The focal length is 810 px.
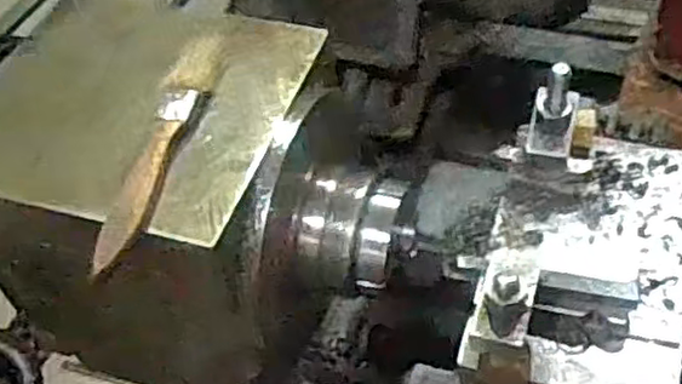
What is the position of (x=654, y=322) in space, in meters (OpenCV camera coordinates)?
(0.169, 0.070, 0.428)

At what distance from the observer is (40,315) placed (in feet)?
1.650

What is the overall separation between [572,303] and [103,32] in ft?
1.016

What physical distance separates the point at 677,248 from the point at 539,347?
0.106m

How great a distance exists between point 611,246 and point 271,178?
0.204 metres

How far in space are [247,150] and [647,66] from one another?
1.110 feet

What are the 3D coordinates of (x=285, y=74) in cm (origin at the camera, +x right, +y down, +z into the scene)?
(-2.9, -6.3, 43.8)

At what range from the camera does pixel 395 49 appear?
0.651 m

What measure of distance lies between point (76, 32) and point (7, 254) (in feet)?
0.438

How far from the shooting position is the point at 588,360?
42.2 cm

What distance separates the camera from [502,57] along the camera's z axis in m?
0.871

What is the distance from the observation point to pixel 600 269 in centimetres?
45.4

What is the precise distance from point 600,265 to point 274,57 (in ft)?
0.713

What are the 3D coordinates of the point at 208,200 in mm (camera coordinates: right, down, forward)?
(-62, 4, 387)

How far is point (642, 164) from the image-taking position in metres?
0.496

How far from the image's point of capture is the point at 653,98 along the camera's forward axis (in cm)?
59.6

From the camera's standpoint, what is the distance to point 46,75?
450 mm

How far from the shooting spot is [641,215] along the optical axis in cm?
47.4
